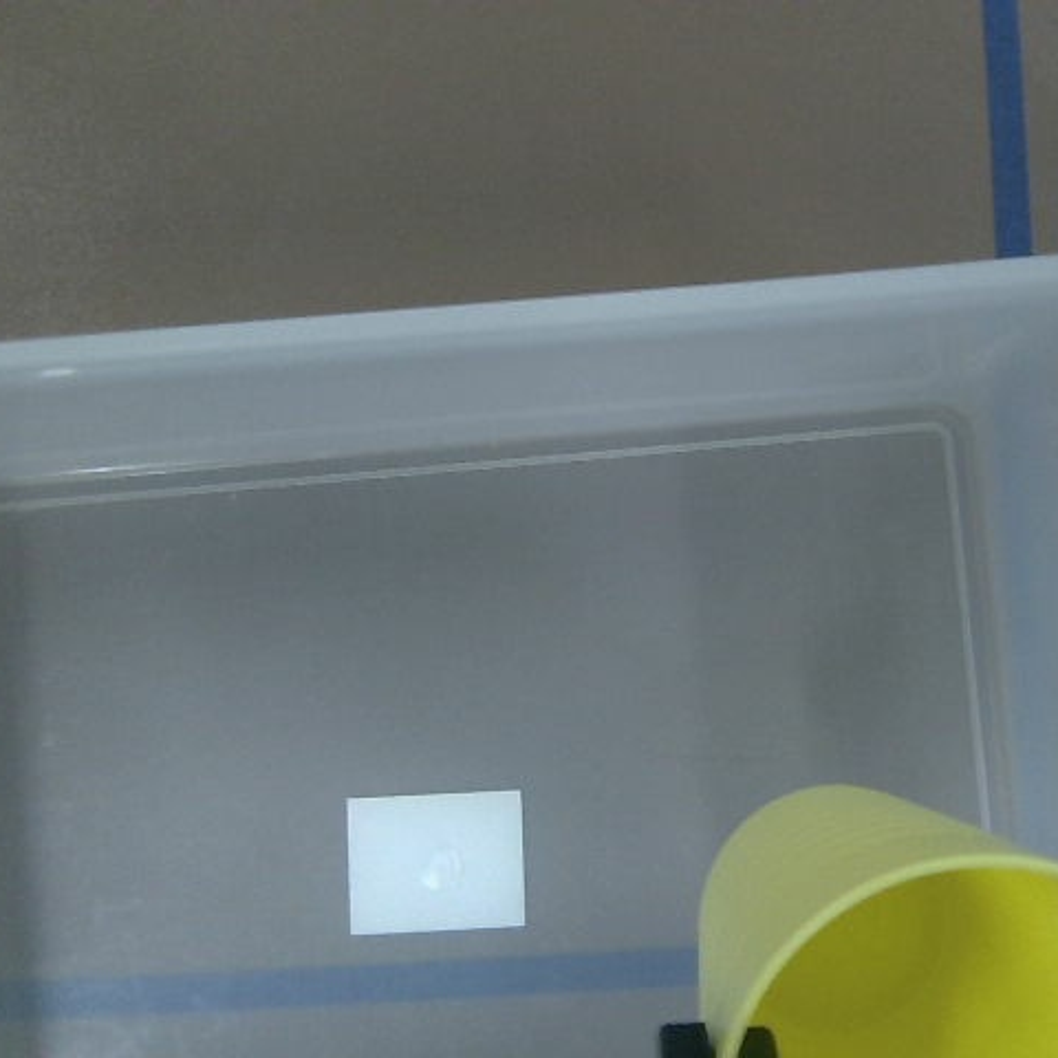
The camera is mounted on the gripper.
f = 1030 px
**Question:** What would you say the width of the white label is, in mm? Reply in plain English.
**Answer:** 44 millimeters

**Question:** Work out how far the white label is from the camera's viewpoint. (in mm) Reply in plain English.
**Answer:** It's about 264 millimeters away.

